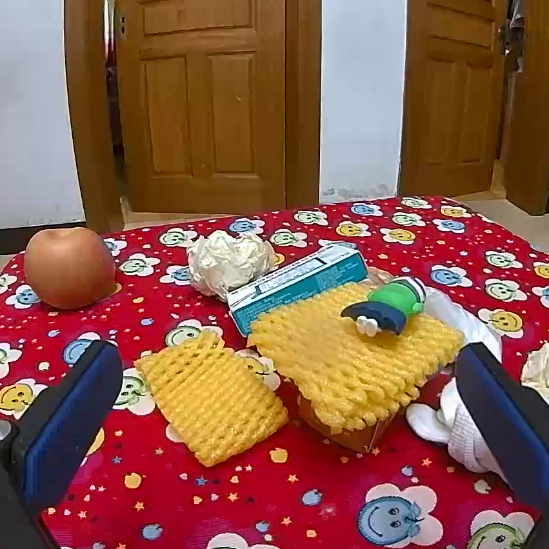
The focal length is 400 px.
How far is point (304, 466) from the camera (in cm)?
16.6
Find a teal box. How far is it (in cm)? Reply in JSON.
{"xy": [338, 264], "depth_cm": 24.5}
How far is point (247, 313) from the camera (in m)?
0.233
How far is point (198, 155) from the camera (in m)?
1.778
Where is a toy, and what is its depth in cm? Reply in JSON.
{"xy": [388, 308], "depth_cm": 16.8}
